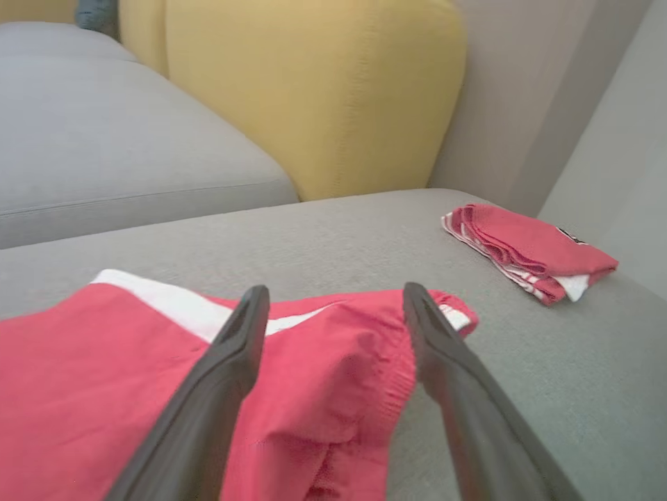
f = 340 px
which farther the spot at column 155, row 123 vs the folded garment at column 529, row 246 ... the spot at column 155, row 123
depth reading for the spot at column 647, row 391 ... 11.4 inches
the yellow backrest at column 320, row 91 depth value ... 24.4 inches
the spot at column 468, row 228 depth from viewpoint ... 17.0 inches
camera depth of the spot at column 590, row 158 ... 30.6 inches
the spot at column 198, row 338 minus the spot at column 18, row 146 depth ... -11.1 inches
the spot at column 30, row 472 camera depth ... 4.6 inches
